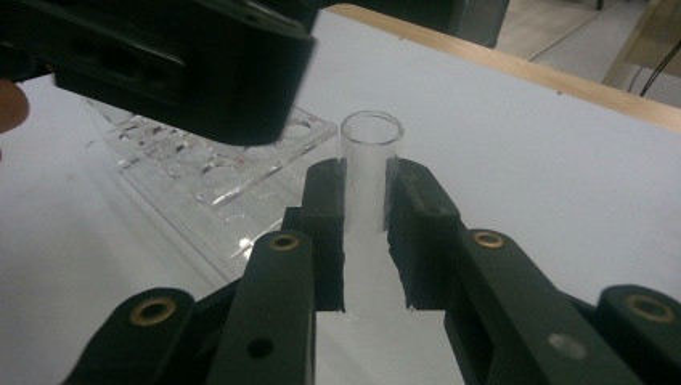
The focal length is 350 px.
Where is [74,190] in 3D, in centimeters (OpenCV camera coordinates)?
(-19.1, -0.2, 24.9)

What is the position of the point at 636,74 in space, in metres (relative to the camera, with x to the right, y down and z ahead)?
(1.031, -0.410, 1.205)

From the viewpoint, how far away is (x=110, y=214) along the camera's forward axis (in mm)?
234

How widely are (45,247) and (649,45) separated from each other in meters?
1.597

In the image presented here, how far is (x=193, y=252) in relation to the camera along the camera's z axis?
21.4 centimetres

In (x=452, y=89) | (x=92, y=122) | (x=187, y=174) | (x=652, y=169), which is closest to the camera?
(x=187, y=174)

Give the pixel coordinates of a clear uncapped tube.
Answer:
(370, 153)

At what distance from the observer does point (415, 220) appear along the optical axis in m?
0.076

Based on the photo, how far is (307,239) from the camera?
0.239ft

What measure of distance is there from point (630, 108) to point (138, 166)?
486 mm

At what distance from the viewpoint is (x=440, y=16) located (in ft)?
4.516

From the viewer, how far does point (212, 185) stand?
0.155 meters

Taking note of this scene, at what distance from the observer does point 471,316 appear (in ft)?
0.232

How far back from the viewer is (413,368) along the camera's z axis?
0.552 ft

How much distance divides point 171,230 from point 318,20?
381 mm

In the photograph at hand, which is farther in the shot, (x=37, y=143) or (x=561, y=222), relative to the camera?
(x=37, y=143)

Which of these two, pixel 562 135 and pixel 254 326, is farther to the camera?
pixel 562 135

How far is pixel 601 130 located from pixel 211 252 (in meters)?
0.339
